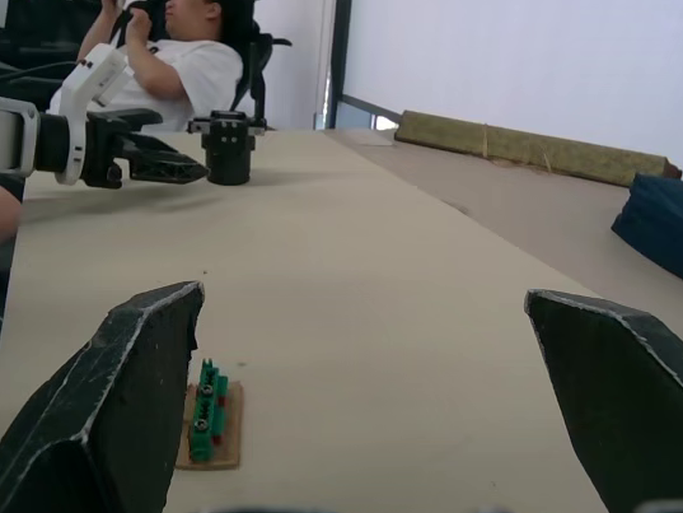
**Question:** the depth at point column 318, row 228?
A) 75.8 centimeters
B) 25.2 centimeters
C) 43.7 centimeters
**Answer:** C

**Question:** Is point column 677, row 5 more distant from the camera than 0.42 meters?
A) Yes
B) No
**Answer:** A

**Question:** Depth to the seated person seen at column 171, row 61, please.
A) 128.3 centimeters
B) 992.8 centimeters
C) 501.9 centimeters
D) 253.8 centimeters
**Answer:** A

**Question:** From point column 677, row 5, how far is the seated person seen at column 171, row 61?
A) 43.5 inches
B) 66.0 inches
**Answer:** A

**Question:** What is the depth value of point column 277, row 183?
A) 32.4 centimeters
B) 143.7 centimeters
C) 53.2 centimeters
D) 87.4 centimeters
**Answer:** C

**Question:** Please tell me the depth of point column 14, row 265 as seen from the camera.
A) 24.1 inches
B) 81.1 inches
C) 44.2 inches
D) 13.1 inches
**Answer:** D

